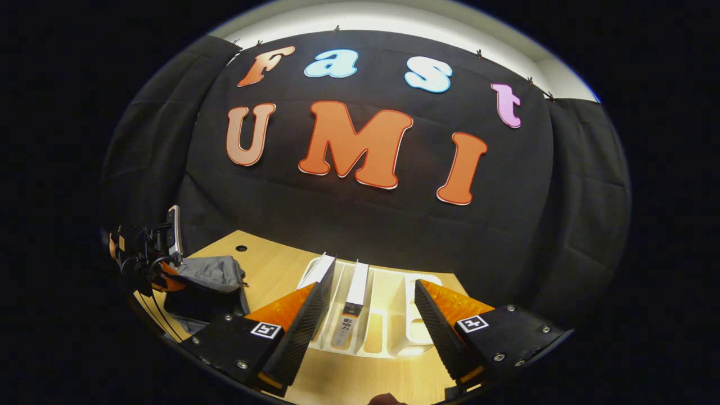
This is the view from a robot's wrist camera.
[request] Range to the surface at 438,203?
(A) 316 millimeters (B) 607 millimeters
[reply] B
[request] What's the depth to the surface at 418,242?
(A) 672 millimeters (B) 368 millimeters
[reply] A
[request] How far back from the lens is the surface at 338,229?
(A) 689 millimeters (B) 3190 millimeters (C) 1482 millimeters (D) 320 millimeters
[reply] A
[request] Report the depth value at the surface at 461,216.
(A) 612 millimeters (B) 295 millimeters (C) 1273 millimeters (D) 2647 millimeters
[reply] A
[request] Could you work out the distance between the surface at 438,203 and the surface at 450,175?
(A) 257 millimeters (B) 58 millimeters (C) 122 millimeters (D) 543 millimeters
[reply] C
[request] how far away is the surface at 282,283 from the camera in this shot
(A) 773 millimeters (B) 518 millimeters
[reply] B
